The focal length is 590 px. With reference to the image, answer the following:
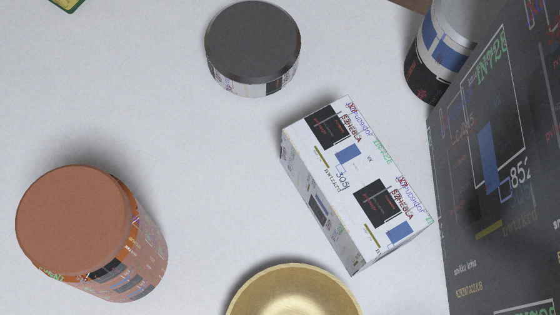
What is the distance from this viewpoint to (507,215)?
1.189 feet

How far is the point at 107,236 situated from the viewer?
339mm

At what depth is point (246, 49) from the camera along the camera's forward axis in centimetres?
51.0

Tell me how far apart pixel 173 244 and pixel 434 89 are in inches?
10.11

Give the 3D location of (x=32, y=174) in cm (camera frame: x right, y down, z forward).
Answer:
(-21.1, 1.5, 50.3)

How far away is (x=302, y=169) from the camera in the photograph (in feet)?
1.47

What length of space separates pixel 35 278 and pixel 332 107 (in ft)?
0.90

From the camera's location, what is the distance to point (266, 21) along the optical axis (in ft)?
1.71

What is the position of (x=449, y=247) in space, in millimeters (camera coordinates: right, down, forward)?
(136, 72, 472)

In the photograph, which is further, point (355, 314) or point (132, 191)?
point (132, 191)

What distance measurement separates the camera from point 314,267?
45.4 cm

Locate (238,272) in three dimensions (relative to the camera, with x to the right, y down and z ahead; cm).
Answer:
(-3.4, 9.4, 48.1)

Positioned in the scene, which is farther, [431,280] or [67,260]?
[431,280]

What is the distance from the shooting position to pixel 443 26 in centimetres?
44.1

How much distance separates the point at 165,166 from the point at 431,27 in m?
0.25

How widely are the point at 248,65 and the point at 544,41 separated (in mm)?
256

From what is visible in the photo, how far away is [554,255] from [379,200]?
0.462 feet

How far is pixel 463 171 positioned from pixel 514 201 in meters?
0.09

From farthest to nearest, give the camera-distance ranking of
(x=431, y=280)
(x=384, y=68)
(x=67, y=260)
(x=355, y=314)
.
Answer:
(x=384, y=68), (x=431, y=280), (x=355, y=314), (x=67, y=260)

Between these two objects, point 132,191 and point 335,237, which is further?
point 132,191

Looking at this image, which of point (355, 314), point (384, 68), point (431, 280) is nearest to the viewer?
point (355, 314)

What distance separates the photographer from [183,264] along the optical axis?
48.2 cm

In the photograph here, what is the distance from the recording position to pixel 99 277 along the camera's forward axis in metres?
0.35
